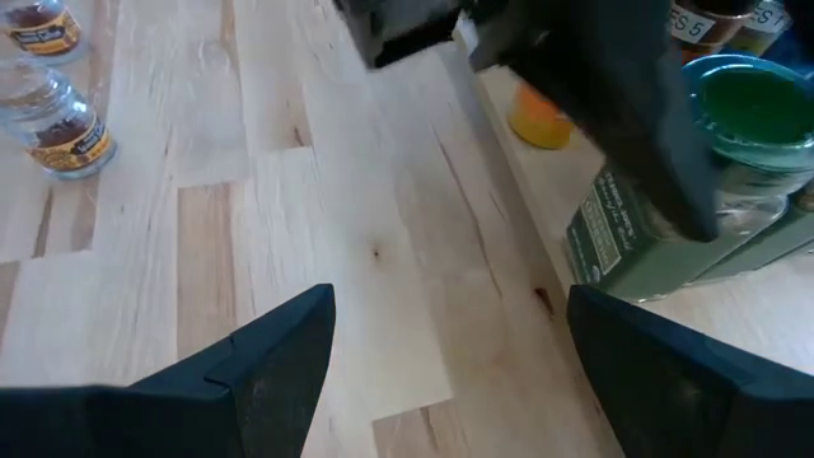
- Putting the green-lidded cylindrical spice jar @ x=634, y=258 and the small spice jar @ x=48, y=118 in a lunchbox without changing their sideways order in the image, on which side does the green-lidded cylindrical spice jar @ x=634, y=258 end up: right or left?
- Right.
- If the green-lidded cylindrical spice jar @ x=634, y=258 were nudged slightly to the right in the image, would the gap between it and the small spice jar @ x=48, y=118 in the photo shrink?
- No.
